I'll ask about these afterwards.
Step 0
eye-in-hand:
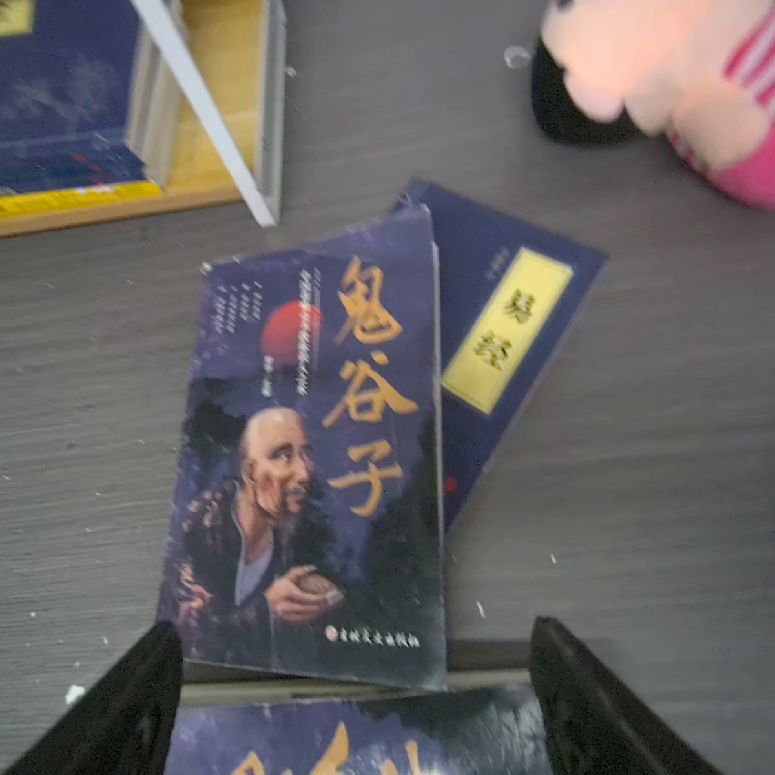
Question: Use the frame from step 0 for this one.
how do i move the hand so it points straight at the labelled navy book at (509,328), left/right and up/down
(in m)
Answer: right 0.09 / up 0.01

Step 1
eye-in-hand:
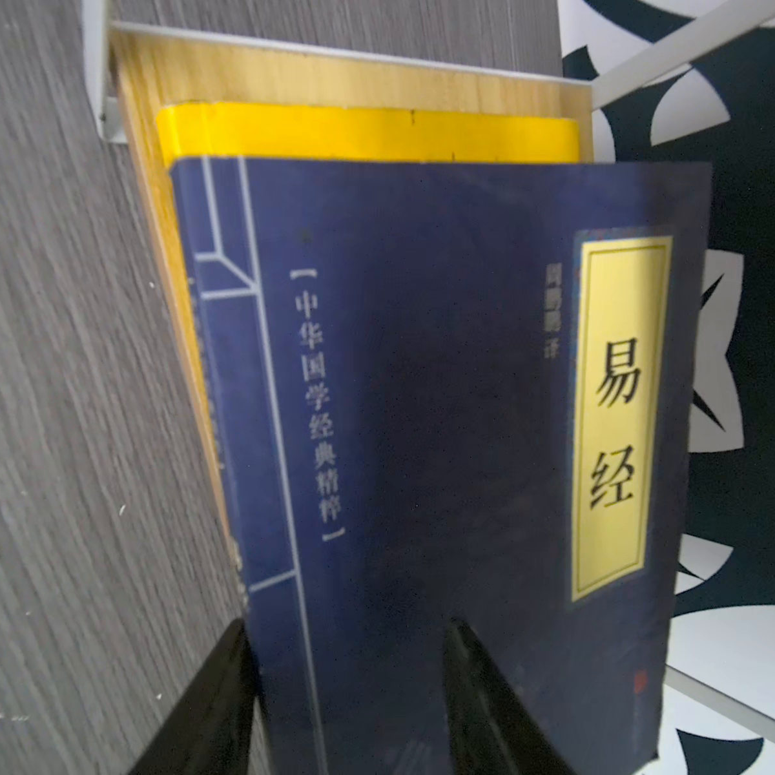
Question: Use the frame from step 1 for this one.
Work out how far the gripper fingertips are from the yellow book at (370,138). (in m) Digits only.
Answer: 0.12

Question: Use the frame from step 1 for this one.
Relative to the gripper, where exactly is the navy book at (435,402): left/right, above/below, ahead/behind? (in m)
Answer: right 0.02 / up 0.04 / forward 0.02

